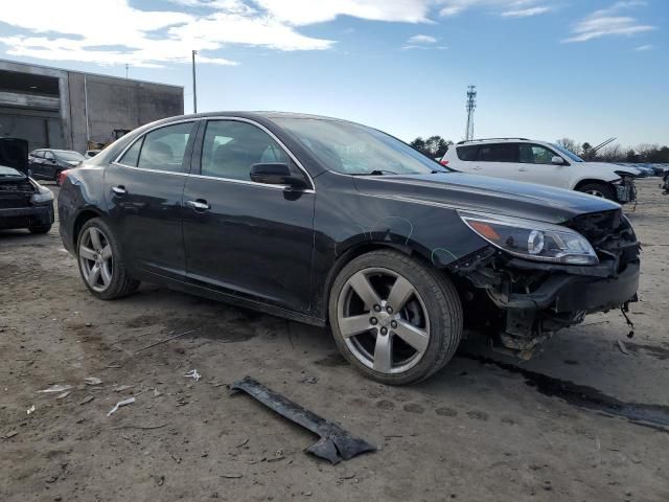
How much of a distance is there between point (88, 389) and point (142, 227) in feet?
5.21

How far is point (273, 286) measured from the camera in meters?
3.59

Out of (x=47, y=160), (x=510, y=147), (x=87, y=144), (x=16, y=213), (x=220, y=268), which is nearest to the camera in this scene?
(x=220, y=268)

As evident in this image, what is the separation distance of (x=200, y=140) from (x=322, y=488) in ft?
9.16

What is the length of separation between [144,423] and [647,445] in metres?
2.46

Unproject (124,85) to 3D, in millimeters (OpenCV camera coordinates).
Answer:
(-17978, -14212, 46906)

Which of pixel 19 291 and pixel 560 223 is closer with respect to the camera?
pixel 560 223

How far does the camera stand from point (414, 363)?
121 inches

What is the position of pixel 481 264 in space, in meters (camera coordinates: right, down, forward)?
(0.75, 0.07, 2.80)

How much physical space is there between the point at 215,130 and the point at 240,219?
0.84m

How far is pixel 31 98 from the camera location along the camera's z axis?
4153 centimetres

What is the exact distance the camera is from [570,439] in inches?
104

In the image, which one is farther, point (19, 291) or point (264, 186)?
point (19, 291)

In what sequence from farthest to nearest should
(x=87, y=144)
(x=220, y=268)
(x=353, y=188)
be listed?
(x=87, y=144)
(x=220, y=268)
(x=353, y=188)

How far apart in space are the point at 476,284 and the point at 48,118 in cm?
4738

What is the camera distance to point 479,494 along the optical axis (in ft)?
7.26

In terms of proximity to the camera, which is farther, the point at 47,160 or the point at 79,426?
the point at 47,160

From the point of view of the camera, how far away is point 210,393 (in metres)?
3.09

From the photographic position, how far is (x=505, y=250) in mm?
2777

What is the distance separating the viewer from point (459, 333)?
2979 millimetres

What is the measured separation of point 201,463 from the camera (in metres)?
2.40

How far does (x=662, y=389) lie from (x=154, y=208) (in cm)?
367

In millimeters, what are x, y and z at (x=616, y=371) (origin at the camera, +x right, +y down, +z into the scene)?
(1791, 768, 3477)
